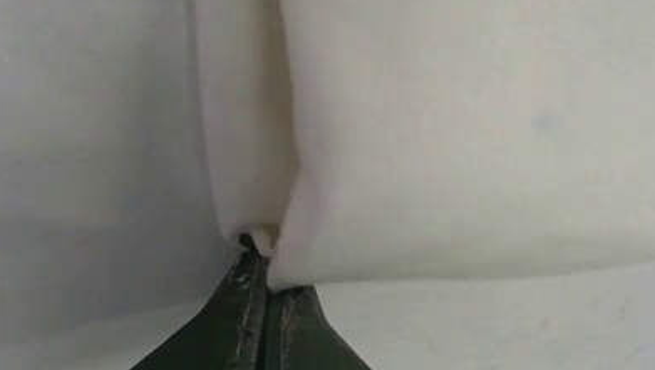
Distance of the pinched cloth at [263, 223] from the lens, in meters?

0.146

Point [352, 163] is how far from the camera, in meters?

0.144

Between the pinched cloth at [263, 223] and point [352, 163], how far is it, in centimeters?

2.2

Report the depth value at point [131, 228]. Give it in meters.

0.136

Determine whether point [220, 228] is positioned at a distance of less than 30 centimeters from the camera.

yes

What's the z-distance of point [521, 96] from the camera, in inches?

6.2

